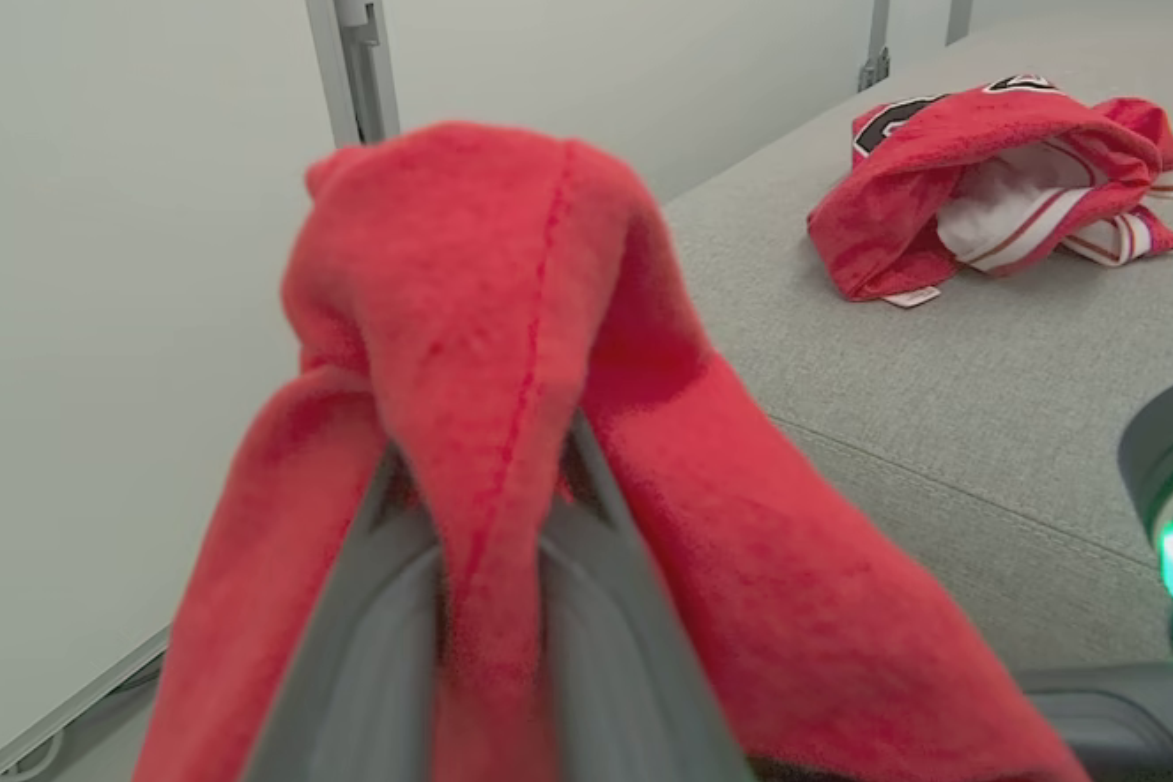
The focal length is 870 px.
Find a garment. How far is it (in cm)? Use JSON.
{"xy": [1004, 172], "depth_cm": 45.7}
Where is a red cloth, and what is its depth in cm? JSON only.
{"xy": [832, 664], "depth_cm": 10.1}
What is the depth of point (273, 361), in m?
0.721
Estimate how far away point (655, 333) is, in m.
0.108
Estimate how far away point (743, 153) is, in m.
1.239
